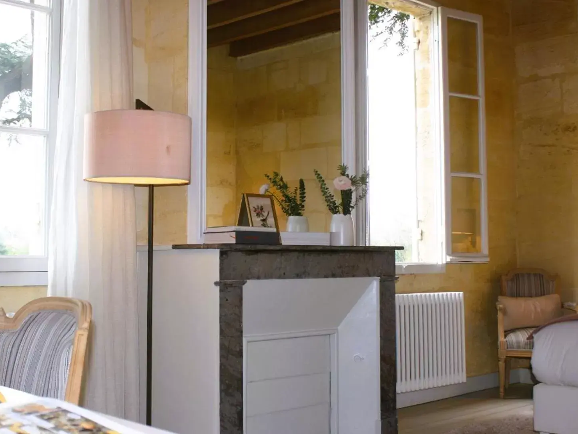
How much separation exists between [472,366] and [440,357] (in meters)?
0.49

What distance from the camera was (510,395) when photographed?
5.07m

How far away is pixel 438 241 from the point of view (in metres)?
4.98

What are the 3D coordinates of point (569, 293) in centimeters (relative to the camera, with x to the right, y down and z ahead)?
(212, 58, 548)

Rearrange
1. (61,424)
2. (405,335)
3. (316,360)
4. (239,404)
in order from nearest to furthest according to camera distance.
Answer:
1. (61,424)
2. (239,404)
3. (316,360)
4. (405,335)

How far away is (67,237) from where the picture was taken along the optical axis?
3027mm

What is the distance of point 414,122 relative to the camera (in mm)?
5142

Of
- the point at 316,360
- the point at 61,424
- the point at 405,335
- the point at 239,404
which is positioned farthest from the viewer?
the point at 405,335

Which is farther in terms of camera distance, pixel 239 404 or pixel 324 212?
pixel 324 212

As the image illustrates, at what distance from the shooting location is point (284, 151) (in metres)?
3.63

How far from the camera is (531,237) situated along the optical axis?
223 inches

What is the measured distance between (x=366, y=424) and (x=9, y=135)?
2.19 metres

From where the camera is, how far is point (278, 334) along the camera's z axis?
3.39m

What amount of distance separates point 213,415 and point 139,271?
2.60 feet

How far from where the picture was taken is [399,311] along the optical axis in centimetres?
463

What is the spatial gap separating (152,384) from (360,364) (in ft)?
3.47

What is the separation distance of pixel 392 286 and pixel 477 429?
1.03 meters

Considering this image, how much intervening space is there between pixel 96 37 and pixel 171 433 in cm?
234

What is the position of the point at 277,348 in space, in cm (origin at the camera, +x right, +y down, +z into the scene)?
(-6, 62, 339)

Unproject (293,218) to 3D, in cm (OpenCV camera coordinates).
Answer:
(2, 1, 364)

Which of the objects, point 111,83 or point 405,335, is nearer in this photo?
point 111,83

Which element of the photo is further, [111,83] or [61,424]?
[111,83]

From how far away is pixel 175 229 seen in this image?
3.33 metres
